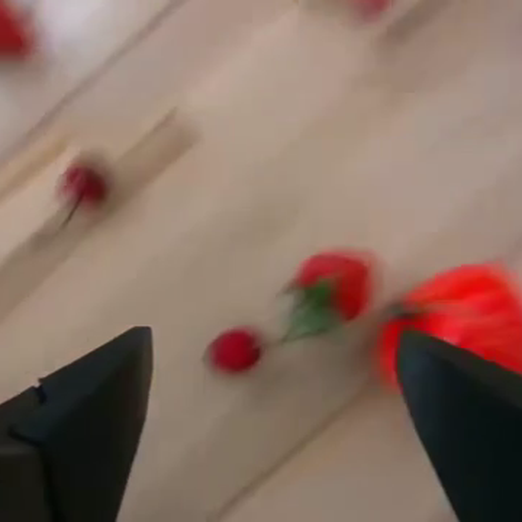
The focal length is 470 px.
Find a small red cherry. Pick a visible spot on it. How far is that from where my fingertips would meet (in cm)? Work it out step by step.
Where the fingertips would meet: pixel (276, 348), depth ≈ 11.0 cm
Small red cherry: pixel (234, 353), depth ≈ 21.2 cm
Forward = object depth − fingertip depth = 21.2 − 11.0 = 10.2 cm
Right of the fingertips ≈ -1.0 cm
Down from the fingertips ≈ 2.0 cm
Distance = √(forward² + right² + down²) = √(10.2² + (-1.0)² + 2.0²) = 10.4 cm
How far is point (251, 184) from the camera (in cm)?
23.3
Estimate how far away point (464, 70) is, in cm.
22.8
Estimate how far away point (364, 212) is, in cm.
22.3
